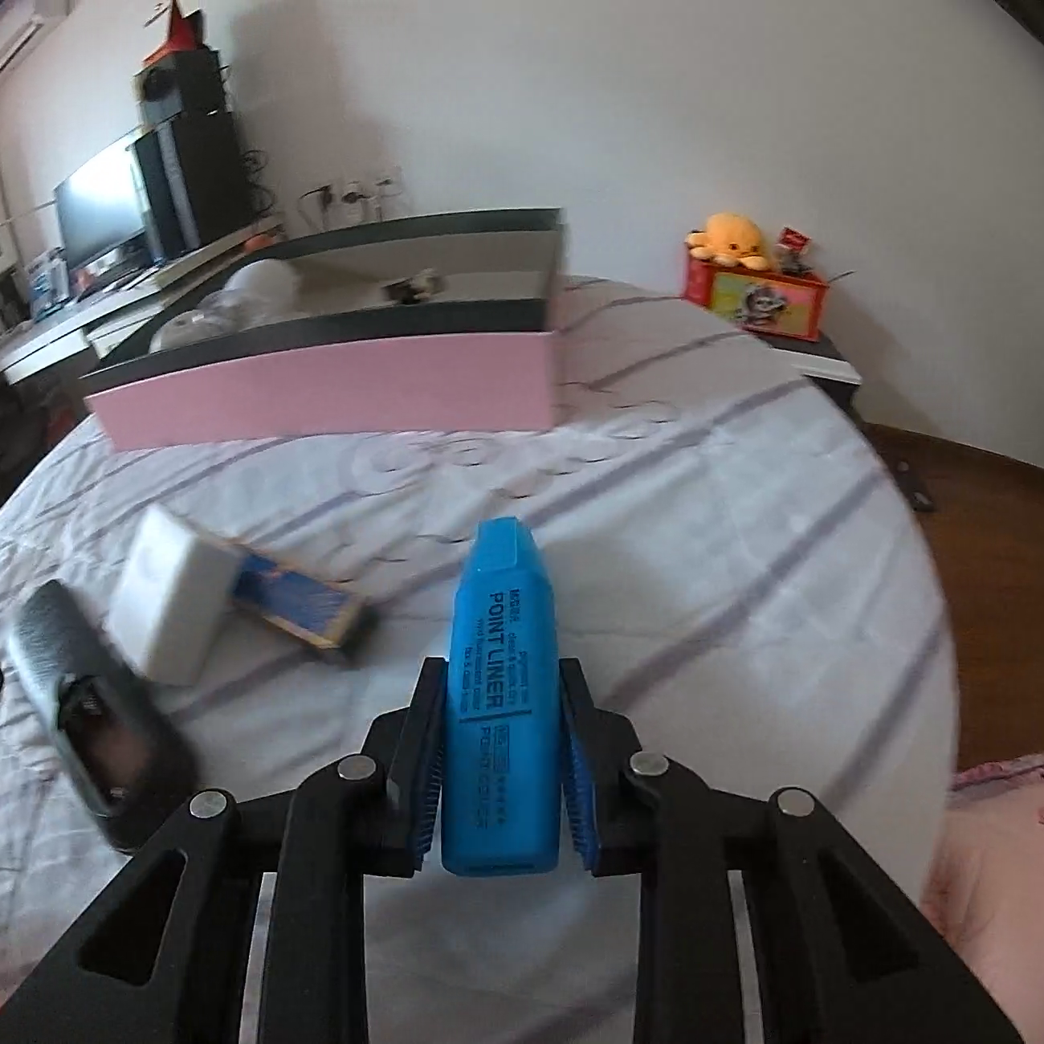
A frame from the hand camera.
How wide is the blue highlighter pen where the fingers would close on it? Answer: 2.3 centimeters.
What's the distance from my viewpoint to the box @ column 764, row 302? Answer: 89.7 centimeters.
